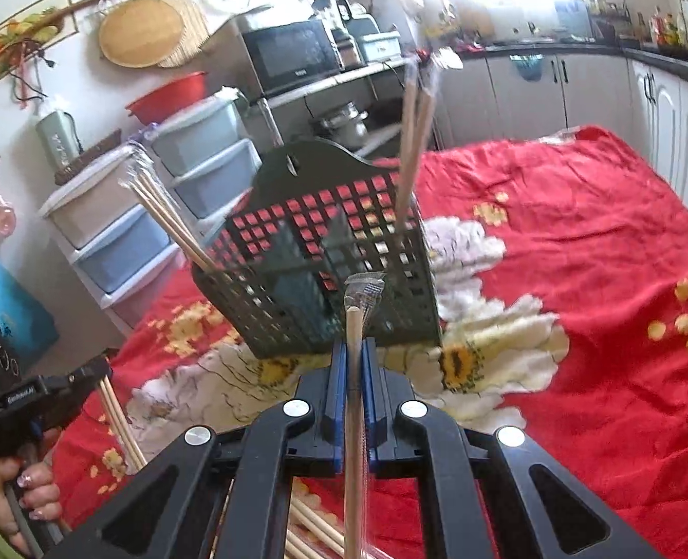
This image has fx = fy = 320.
Find a red floral tablecloth. Give the pixel, then the depth in inches.
=> <587, 250>, 9.1 inches
Of point <216, 155> and the dark green perforated utensil basket located at <325, 265>, which sits deeper in the scene? Tell me briefly.
=> Probably point <216, 155>.
Estimate the distance that separates point <401, 392> and the microwave located at <289, 54>. Tell me briefly.
=> Roughly 48.6 inches in a straight line.
